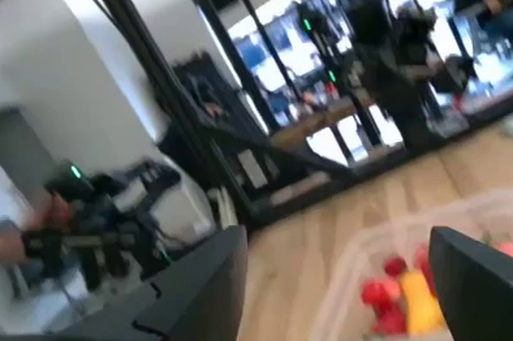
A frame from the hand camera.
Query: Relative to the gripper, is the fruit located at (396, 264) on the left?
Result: no
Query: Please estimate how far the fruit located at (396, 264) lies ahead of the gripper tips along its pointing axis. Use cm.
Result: 25.4 cm
